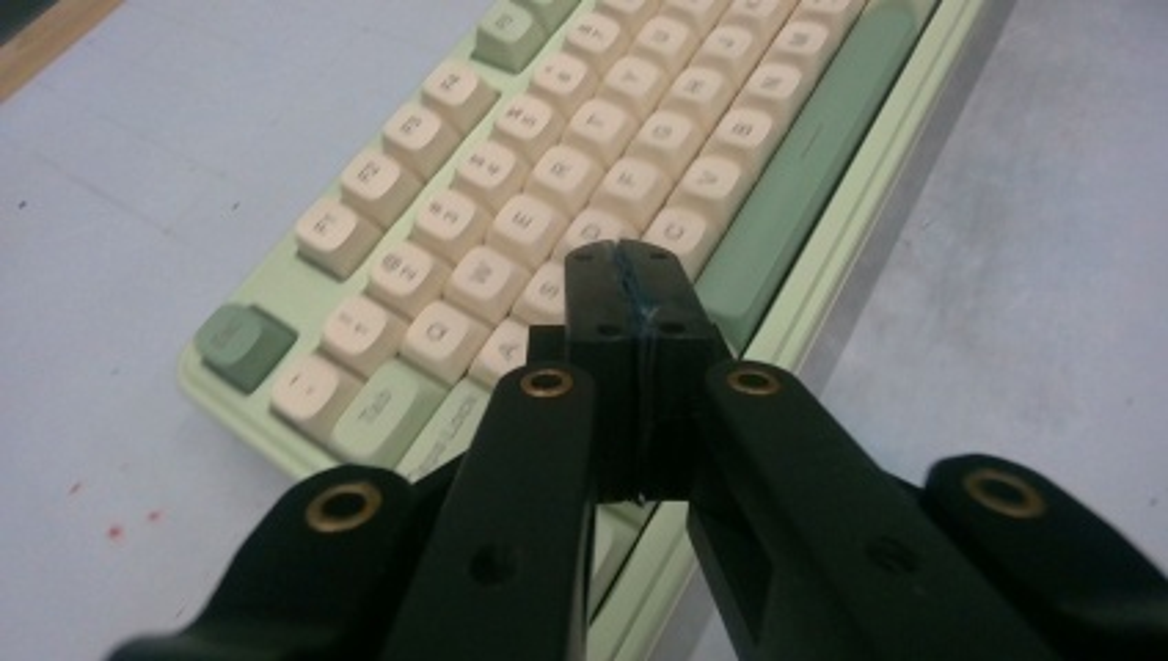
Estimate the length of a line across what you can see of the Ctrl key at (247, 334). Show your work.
Physical size ≈ 1.9 cm
Edge pixels: (215, 373), (265, 314)
Apparent size = sqrt((265 - 215)^2 + (373 - 314)^2) = 77 px
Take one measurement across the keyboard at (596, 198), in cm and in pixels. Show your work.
Physical size ≈ 20.3 cm
Edge pixels: (212, 311), (931, 101)
Apparent size = sqrt((931 - 212)^2 + (311 - 101)^2) = 749 px
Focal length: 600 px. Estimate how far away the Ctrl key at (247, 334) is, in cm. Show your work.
Depth = focal length * physical size / apparent size = 600 * 1.9 / 77 = 14.8 cm
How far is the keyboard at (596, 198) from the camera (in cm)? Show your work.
Depth = focal length * physical size / apparent size = 600 * 20.3 / 749 = 16.3 cm
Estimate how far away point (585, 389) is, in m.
0.077
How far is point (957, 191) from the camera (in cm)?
17.5
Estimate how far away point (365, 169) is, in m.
0.168
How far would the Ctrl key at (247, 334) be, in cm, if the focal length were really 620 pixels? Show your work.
Depth = focal length * physical size / apparent size = 620 * 1.9 / 77 = 15.3 cm
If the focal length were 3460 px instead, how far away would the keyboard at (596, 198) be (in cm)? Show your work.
Depth = focal length * physical size / apparent size = 3460 * 20.3 / 749 = 93.8 cm
